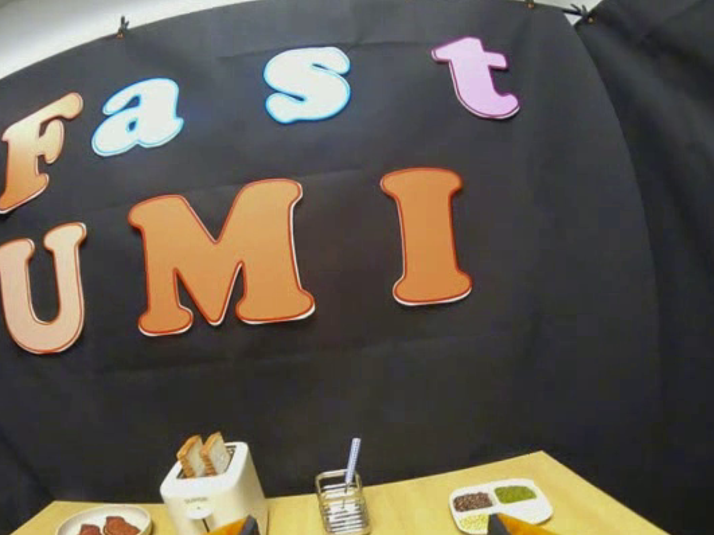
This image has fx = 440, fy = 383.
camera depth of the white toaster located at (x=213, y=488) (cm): 49.7
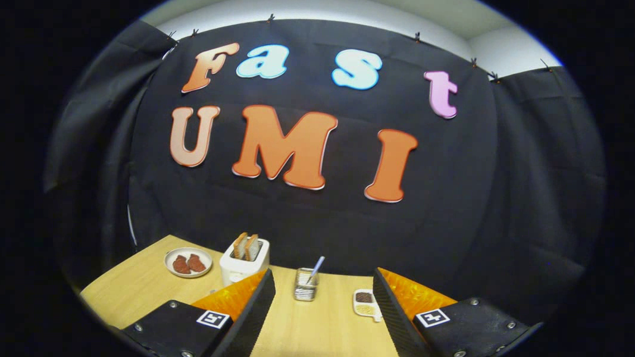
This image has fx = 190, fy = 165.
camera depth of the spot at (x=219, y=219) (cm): 72.2
